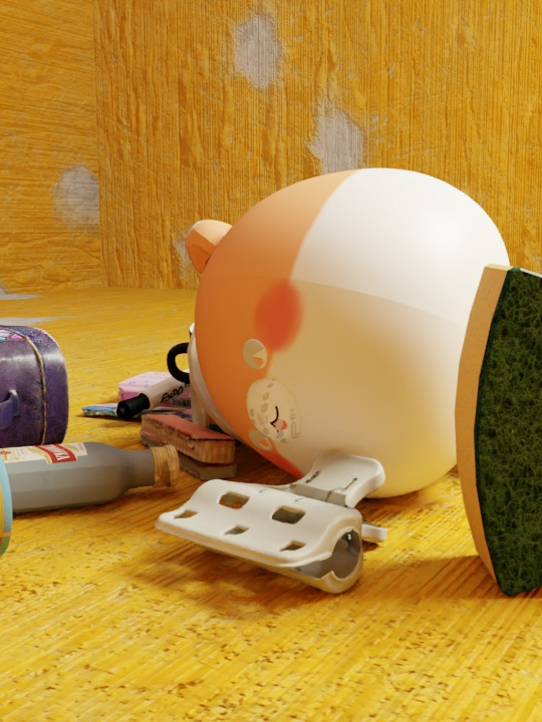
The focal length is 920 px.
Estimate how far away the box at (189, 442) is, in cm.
88.3
